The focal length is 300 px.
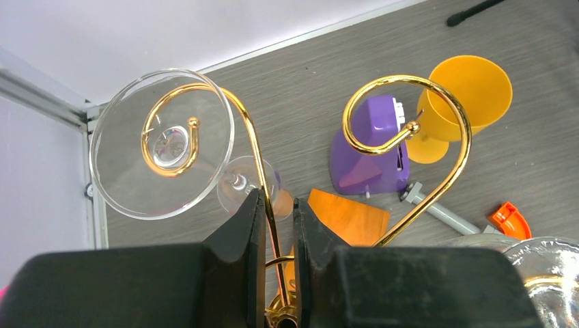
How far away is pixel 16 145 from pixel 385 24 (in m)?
0.662

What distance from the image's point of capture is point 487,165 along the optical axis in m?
0.440

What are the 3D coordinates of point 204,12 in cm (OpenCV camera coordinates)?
(-13.6, -24.3, 46.8)

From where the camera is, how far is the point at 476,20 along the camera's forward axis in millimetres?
504

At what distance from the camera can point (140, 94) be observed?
143 mm

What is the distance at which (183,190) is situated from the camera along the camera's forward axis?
13.2cm

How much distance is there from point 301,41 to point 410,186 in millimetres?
328

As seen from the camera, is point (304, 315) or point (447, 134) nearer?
point (304, 315)

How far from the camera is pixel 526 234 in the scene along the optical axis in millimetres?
399

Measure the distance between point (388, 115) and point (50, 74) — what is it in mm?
556

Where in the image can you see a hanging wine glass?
[123, 164]

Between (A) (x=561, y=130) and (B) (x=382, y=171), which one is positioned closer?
(B) (x=382, y=171)

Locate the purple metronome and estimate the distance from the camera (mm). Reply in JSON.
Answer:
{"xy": [374, 171], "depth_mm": 365}

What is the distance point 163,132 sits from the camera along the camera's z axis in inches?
5.45

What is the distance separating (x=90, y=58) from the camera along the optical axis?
0.490 meters

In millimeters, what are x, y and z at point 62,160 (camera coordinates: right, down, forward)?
(-433, -9, 557)

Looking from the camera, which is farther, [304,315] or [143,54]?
[143,54]

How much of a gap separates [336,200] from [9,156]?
51.9 cm

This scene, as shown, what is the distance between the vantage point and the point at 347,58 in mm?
526

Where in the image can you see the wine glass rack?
[255,142]

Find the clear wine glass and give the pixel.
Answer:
(162, 144)
